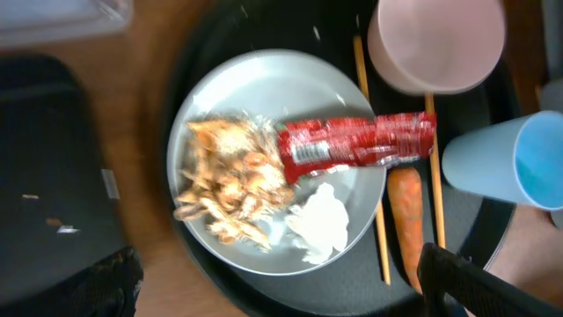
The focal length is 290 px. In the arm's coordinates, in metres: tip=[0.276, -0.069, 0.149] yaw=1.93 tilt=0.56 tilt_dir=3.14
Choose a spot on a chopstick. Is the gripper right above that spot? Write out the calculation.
Chopstick: pixel (358, 49)
Spot straight below the gripper: (243, 210)
Offset right in the picture ~ 0.109 m
Offset up in the picture ~ 0.151 m
Picture right, in the arm's axes = (cos(yaw), sin(yaw)) = (cos(1.93), sin(1.93)) = (-0.352, 0.936)
Picture up, in the arm's axes = (-sin(yaw), cos(yaw)) = (-0.936, -0.352)
Move = offset right * picture right + offset up * picture up = 0.109 * (-0.352, 0.936) + 0.151 * (-0.936, -0.352) = (-0.180, 0.049) m
New position = tip + move = (0.276, -0.069) + (-0.180, 0.049) = (0.096, -0.020) m
Length of the move = sqrt((-0.180)**2 + 0.049**2) = 0.187 m
Lined up (within 0.02 m)? 0.187 >= 0.02, so no
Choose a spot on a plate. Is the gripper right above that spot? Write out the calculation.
Plate: pixel (280, 84)
Spot straight below the gripper: (243, 210)
Offset right in the picture ~ 0.032 m
Offset up in the picture ~ 0.110 m
Picture right, in the arm's axes = (cos(yaw), sin(yaw)) = (cos(1.93), sin(1.93)) = (-0.352, 0.936)
Picture up, in the arm's axes = (-sin(yaw), cos(yaw)) = (-0.936, -0.352)
Move = offset right * picture right + offset up * picture up = 0.032 * (-0.352, 0.936) + 0.110 * (-0.936, -0.352) = (-0.114, -0.009) m
New position = tip + move = (0.276, -0.069) + (-0.114, -0.009) = (0.162, -0.078) m
Length of the move = sqrt((-0.114)**2 + (-0.009)**2) = 0.114 m
Lined up (within 0.02 m)? 0.114 >= 0.02, so no
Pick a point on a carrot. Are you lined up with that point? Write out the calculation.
Carrot: pixel (403, 180)
Spot straight below the gripper: (243, 210)
Offset right in the picture ~ 0.143 m
Offset up in the picture ~ 0.026 m
Picture right, in the arm's axes = (cos(yaw), sin(yaw)) = (cos(1.93), sin(1.93)) = (-0.352, 0.936)
Picture up, in the arm's axes = (-sin(yaw), cos(yaw)) = (-0.936, -0.352)
Move = offset right * picture right + offset up * picture up = 0.143 * (-0.352, 0.936) + 0.026 * (-0.936, -0.352) = (-0.075, 0.125) m
New position = tip + move = (0.276, -0.069) + (-0.075, 0.125) = (0.201, 0.056) m
Length of the move = sqrt((-0.075)**2 + 0.125**2) = 0.146 m
Lined up (within 0.02 m)? 0.146 >= 0.02, so no
